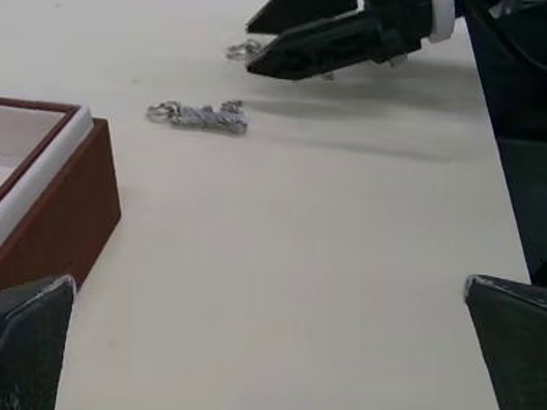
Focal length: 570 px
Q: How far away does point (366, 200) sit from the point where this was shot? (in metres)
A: 0.272m.
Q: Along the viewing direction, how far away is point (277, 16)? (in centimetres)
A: Roughly 38.6cm.
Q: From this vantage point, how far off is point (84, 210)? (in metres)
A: Point (84, 210) sits about 0.214m away.
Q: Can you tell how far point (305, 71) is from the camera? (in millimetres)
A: That's 343mm.
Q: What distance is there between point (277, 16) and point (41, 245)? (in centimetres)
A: I get 25.8cm.
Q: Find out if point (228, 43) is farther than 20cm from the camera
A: Yep
